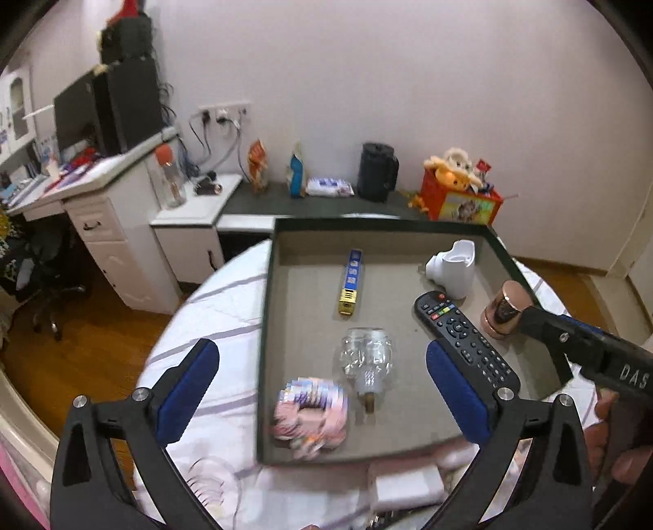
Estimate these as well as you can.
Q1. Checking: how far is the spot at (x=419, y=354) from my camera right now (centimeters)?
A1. 21.6 centimeters.

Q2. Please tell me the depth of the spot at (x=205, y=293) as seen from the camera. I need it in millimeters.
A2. 261 millimeters.

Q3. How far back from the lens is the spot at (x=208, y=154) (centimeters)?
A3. 100.0 centimeters.

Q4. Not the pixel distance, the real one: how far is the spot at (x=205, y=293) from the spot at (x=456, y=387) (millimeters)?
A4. 258 millimeters.

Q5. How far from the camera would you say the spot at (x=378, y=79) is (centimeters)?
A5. 76.1 centimeters.

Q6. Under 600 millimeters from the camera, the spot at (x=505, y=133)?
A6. No.

